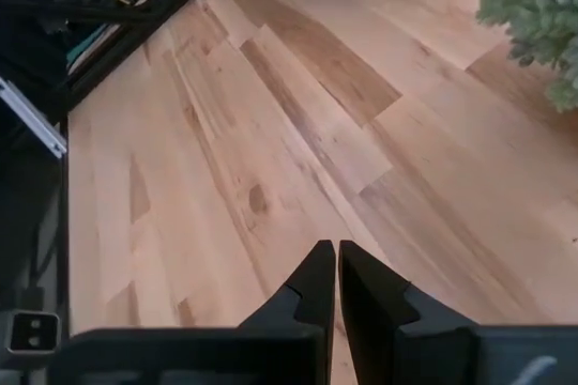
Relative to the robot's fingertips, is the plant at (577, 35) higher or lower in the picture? higher
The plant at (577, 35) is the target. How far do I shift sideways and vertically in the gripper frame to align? right by 3.9 inches; up by 2.6 inches
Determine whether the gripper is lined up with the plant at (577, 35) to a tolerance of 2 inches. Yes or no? no
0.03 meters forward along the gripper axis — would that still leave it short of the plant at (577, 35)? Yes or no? yes
